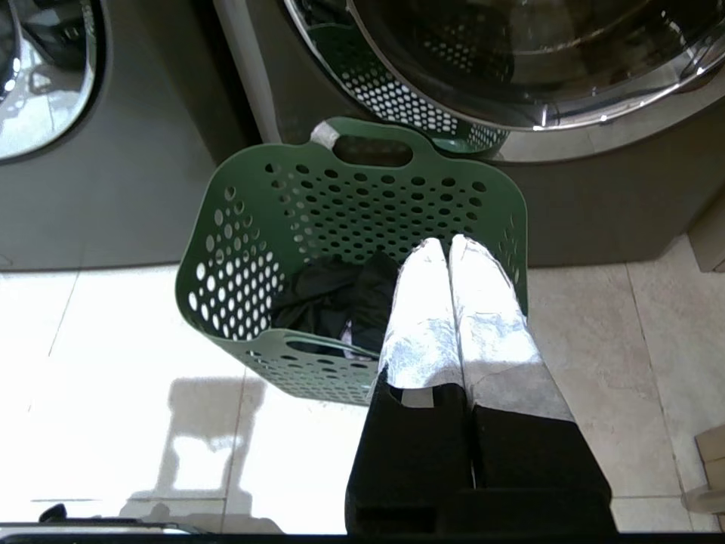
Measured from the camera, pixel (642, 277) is 83.4 centimetres away.
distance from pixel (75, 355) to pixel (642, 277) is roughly 97.7 centimetres
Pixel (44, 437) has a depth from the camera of 79.0 centimetres.
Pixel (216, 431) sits 77.1 centimetres from the camera.
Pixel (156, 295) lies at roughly 89.7 centimetres from the camera.
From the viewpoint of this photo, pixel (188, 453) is 75.9 centimetres away.
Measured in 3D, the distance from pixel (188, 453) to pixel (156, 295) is 28.5 centimetres.
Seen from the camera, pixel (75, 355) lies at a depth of 85.3 centimetres.
